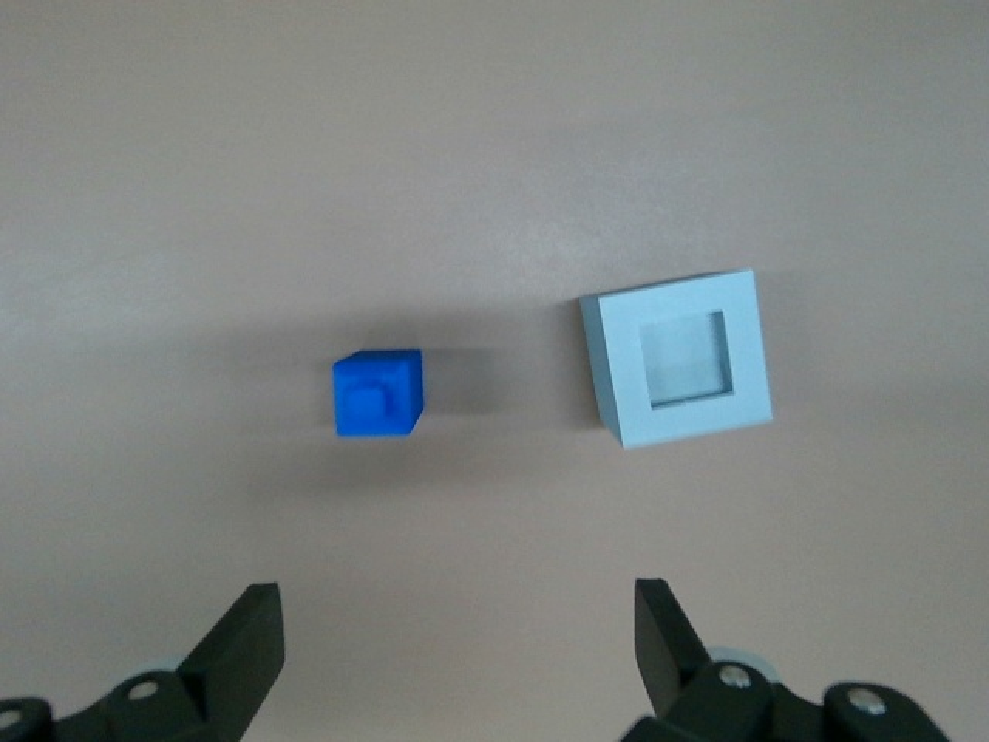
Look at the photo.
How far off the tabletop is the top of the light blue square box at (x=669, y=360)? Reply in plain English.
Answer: Measured up from the tabletop, the highest point of the light blue square box at (x=669, y=360) is at 7.6 cm.
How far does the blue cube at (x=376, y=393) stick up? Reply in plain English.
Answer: The blue cube at (x=376, y=393) stands 8.1 cm high.
